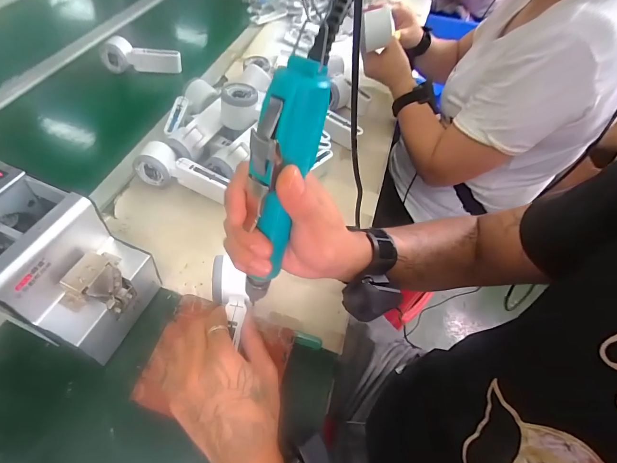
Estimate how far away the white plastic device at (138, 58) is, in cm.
73.6
